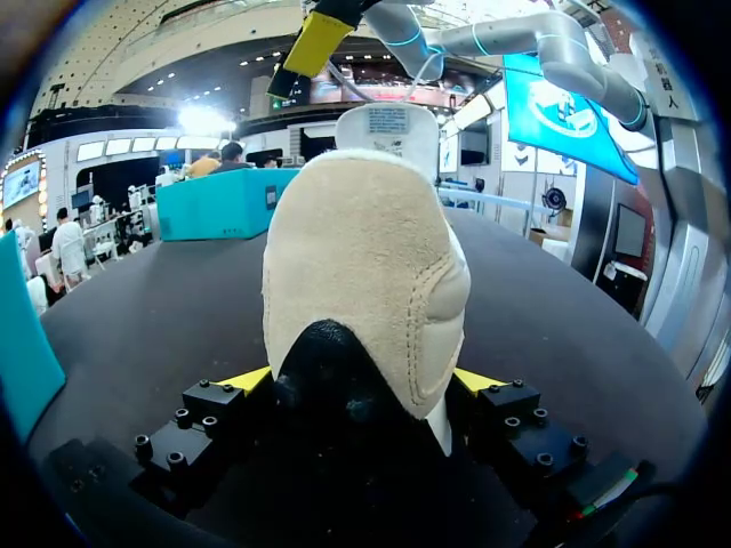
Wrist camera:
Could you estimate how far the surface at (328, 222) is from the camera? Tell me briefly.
Roughly 0.05 metres.
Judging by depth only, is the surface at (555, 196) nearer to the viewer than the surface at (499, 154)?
Yes.
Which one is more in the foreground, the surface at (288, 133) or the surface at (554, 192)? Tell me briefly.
Pretty sure it's the surface at (554, 192).
